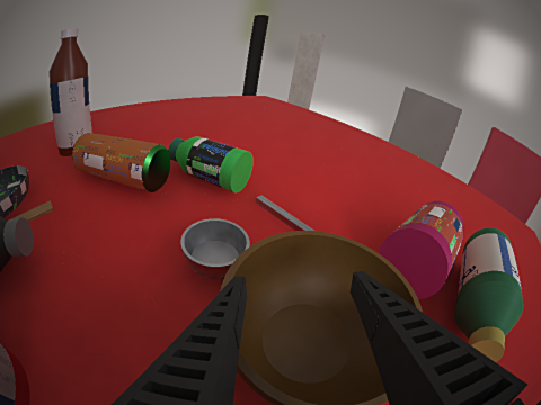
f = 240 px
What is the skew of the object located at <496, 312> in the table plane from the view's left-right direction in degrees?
46 degrees
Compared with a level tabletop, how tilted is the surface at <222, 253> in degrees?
0 degrees
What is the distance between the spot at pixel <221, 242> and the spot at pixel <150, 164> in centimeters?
10.8cm
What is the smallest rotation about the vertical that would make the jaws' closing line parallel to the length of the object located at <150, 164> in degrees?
11 degrees
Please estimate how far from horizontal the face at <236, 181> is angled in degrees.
90 degrees
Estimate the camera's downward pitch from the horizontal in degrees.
33 degrees
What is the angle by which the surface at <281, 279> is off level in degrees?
56 degrees
